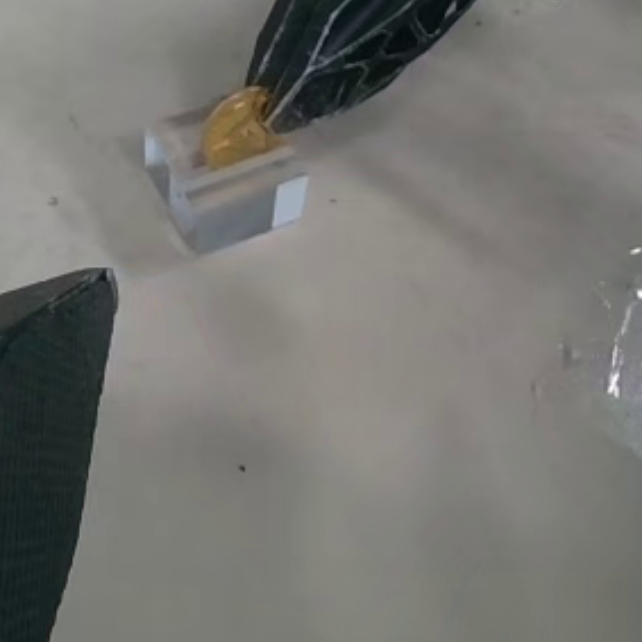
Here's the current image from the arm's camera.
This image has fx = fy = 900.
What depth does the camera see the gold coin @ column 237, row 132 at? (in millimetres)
209 mm.
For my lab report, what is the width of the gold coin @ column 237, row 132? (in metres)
0.015 m.
